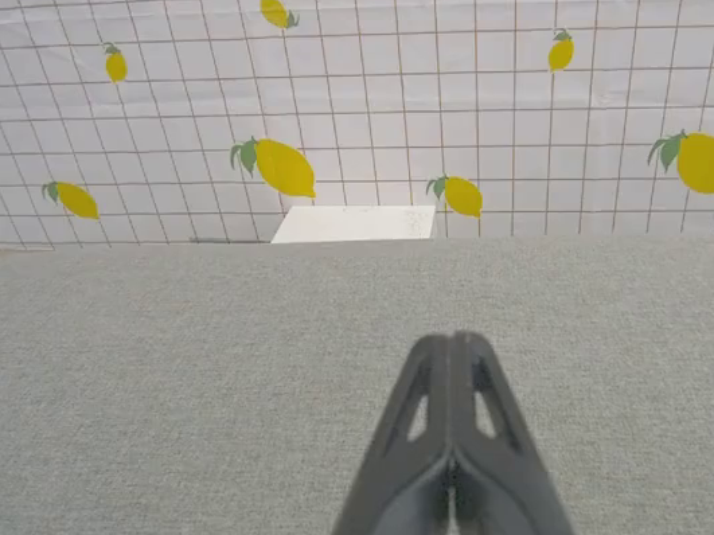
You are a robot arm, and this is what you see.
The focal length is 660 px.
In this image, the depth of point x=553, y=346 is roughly 12.3 inches.
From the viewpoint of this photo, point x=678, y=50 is 28.8 inches away.
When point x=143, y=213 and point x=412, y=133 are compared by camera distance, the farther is point x=143, y=213.
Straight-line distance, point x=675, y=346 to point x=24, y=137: 35.3 inches.
